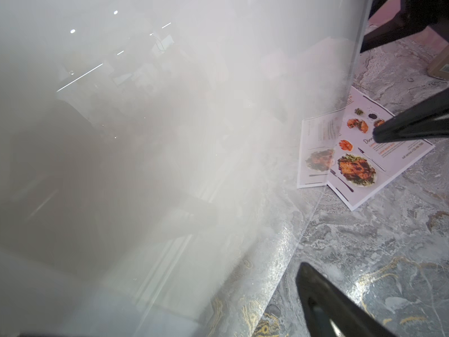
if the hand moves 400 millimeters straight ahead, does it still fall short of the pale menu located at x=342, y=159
no
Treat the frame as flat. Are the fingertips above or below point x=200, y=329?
above
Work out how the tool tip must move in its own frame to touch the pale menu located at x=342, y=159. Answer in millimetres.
right: 238 millimeters, down: 50 millimeters and forward: 232 millimeters
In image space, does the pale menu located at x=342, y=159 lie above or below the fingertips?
above
